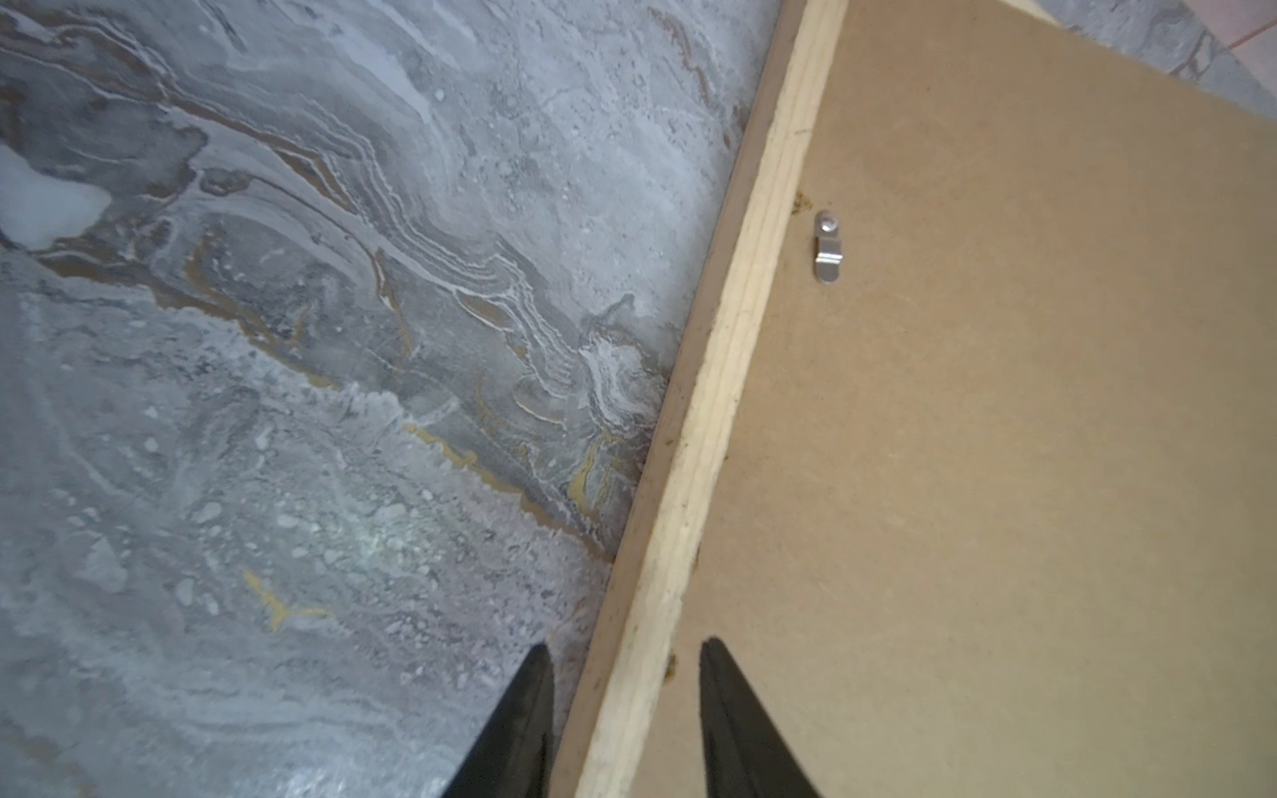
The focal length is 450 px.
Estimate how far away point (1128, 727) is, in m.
0.17
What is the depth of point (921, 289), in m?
0.16
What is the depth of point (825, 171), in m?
0.15
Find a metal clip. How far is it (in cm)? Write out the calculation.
Position in the image: (827, 225)
Edges: (828, 282), (829, 213)
Span in the image = sqrt((829 - 828)^2 + (282 - 213)^2) = 69 px
True span: about 2.3 cm
Depth = focal length * true span / span in the image = 450 * 2.3 / 69 = 15.0 cm
